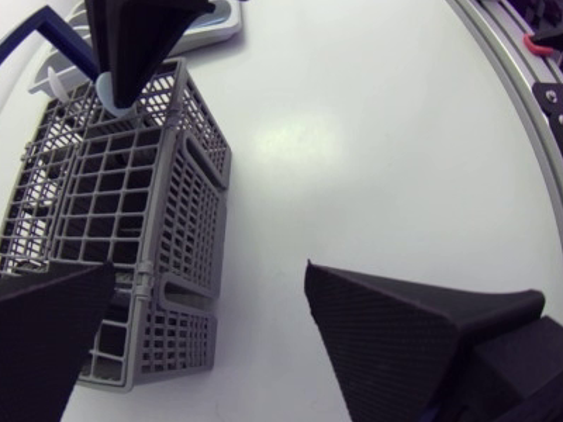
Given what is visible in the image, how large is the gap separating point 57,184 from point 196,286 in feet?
0.392

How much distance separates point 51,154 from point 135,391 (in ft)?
0.699

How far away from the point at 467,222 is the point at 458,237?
16 mm

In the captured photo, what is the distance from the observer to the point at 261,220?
27.3 cm

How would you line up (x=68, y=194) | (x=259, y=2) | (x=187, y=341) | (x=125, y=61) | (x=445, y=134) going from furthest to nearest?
(x=259, y=2) > (x=445, y=134) > (x=187, y=341) > (x=68, y=194) > (x=125, y=61)

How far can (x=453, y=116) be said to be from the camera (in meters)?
0.280

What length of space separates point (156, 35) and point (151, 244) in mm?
103

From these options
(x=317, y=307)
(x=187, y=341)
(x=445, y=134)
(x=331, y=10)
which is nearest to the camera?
(x=317, y=307)

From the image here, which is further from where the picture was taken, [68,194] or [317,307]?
[68,194]

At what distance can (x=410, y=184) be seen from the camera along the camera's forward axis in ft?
0.861

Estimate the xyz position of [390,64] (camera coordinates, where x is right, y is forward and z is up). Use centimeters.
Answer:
(12.9, 31.7, 15.9)

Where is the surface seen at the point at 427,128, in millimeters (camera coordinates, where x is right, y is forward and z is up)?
(144, 280, 75)

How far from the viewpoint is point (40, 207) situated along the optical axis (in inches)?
6.95

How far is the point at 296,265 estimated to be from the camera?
0.832 feet

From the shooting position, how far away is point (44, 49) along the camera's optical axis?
539mm

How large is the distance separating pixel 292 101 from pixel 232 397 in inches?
11.07

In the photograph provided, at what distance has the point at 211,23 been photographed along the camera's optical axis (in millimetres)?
398

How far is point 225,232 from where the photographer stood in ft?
0.897

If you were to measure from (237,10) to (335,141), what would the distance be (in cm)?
23.1

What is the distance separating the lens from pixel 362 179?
272 mm

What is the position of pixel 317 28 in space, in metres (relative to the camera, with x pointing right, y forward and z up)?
(0.056, 0.360, 0.229)

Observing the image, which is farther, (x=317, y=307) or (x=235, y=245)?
(x=235, y=245)
